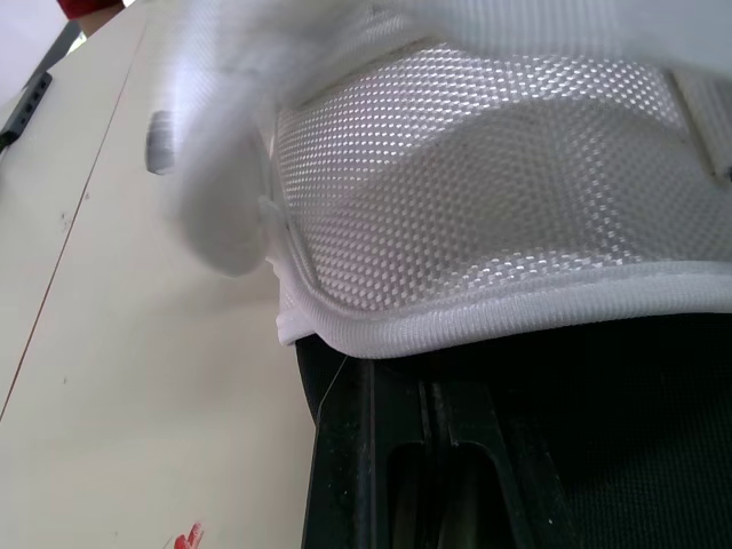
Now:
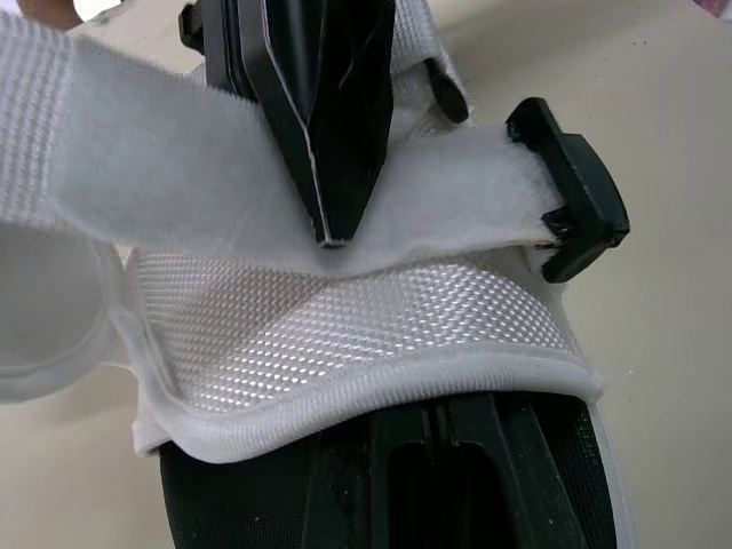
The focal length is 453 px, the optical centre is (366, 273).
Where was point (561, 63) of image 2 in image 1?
out of view
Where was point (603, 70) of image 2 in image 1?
out of view
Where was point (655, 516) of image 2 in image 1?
out of view
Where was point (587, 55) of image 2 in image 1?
out of view
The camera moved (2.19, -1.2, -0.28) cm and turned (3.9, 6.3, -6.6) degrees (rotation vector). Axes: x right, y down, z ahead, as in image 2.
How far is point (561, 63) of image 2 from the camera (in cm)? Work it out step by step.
Same point in image 1: out of view, so can't triangulate
Depth ≈ 17.6 cm
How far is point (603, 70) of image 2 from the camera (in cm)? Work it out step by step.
Same point in image 1: out of view, so can't triangulate
Depth ≈ 16.7 cm
